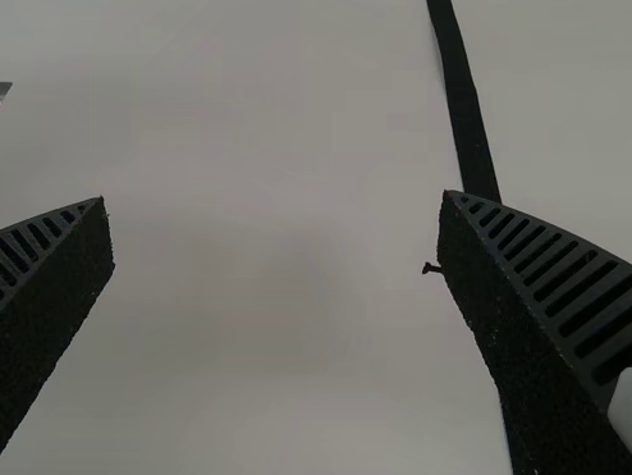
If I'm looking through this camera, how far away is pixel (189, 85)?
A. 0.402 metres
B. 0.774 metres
A.
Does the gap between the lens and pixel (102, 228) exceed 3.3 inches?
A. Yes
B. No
A.
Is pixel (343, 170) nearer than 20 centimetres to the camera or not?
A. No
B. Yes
A.
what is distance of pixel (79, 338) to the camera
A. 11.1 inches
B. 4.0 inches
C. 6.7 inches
A.
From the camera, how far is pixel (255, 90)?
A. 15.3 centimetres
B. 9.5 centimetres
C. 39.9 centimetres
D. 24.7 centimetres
C.
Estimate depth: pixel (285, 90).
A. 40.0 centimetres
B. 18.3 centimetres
A.
